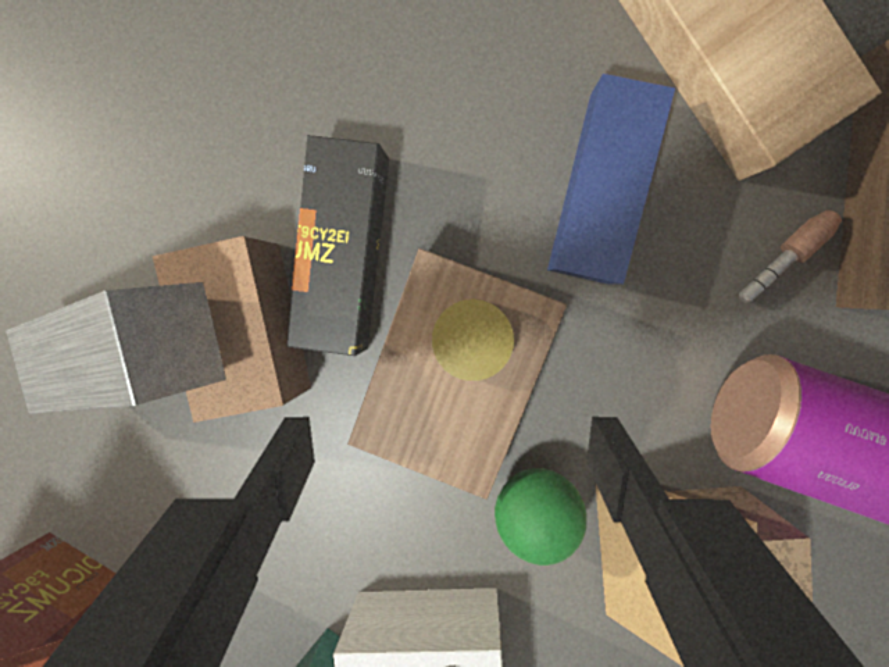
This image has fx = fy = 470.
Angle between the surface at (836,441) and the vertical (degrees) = 87°
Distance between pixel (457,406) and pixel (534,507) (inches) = 2.2 in
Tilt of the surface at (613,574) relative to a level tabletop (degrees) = 56°
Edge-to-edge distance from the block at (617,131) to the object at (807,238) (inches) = 2.3 in
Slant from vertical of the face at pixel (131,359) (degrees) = 30°
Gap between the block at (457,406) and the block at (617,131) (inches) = 0.5 in
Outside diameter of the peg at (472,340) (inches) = 1.4 in
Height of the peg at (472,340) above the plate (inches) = 0.4 in
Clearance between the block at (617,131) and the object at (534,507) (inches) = 3.6 in
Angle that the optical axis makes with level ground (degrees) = 83°
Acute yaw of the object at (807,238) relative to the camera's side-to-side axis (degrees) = 46°
